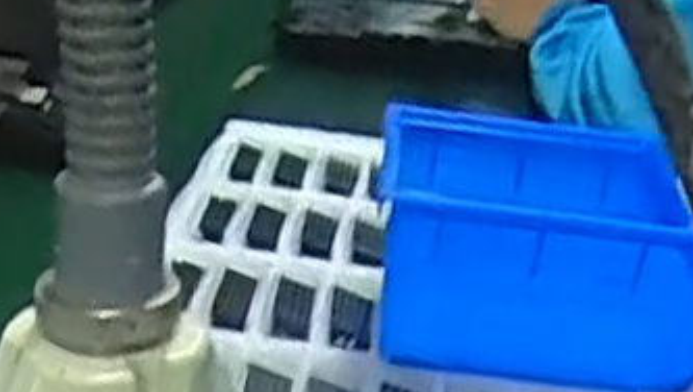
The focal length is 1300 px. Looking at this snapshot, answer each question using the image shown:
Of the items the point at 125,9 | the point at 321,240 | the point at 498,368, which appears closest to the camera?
the point at 125,9

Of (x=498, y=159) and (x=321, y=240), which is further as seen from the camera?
(x=321, y=240)

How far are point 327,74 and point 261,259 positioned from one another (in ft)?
1.542

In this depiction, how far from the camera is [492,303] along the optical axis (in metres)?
0.472

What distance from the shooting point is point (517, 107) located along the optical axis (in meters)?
1.010

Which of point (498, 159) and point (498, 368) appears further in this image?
point (498, 159)

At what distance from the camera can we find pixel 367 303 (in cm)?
55.0

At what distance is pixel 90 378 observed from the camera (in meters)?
0.176

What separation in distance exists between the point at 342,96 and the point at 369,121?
3.1 centimetres

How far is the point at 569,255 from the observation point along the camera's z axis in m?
0.462

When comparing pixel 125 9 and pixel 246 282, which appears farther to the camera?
pixel 246 282

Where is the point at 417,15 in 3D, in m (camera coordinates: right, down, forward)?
(0.059, -0.151, 1.105)

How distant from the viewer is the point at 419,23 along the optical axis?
3.542 ft

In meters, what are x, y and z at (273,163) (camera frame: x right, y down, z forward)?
(-0.038, -0.017, 0.685)

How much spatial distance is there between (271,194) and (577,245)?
0.200 meters

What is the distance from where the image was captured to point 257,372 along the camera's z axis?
48.3 cm

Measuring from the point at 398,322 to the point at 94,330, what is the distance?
0.997 feet

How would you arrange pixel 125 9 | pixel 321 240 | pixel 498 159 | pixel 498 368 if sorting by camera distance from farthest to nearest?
pixel 321 240
pixel 498 159
pixel 498 368
pixel 125 9

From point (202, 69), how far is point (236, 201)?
0.475 m

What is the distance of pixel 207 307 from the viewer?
54.3cm

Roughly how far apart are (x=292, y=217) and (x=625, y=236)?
204 mm

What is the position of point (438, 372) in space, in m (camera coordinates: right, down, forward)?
(0.034, 0.066, 0.486)

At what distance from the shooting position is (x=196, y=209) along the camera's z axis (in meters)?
0.605
